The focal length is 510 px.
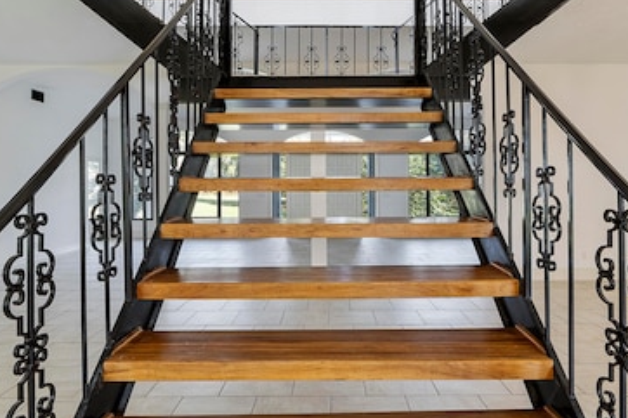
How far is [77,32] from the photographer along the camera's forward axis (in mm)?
4458

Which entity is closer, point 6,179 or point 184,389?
point 184,389

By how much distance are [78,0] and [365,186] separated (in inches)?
103

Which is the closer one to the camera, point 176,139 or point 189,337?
point 189,337

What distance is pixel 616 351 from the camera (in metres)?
1.44

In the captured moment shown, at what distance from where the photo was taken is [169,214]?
2.48m

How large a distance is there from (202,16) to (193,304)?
2.91m

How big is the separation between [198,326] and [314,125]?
7.02 feet

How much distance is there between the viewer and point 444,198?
43.3 ft

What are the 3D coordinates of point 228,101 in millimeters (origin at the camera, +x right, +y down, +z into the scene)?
(-640, -817, 3820)

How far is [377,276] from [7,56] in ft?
17.4

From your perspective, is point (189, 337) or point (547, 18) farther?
point (547, 18)

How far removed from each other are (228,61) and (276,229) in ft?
8.83

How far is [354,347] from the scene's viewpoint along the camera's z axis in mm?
1823

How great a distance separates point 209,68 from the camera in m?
3.72

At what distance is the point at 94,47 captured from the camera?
4.99 meters

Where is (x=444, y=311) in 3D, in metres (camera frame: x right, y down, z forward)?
(1.26, 0.96, 4.90)

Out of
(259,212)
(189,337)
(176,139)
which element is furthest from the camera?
(259,212)

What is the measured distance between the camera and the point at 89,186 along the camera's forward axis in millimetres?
10576

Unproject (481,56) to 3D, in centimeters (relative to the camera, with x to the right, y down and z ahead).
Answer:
(96, -88, 283)

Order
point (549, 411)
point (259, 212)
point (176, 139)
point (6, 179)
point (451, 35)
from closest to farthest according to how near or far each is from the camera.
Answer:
1. point (549, 411)
2. point (176, 139)
3. point (451, 35)
4. point (6, 179)
5. point (259, 212)

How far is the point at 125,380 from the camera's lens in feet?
5.65

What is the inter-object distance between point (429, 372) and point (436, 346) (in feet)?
0.48
